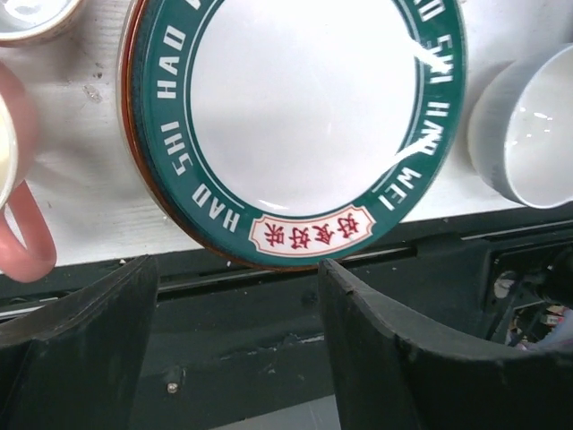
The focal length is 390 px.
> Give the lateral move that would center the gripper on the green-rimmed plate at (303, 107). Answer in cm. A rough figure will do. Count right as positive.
4
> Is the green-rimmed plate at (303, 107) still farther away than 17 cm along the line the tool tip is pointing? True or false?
False
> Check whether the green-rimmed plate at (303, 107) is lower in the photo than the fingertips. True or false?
False
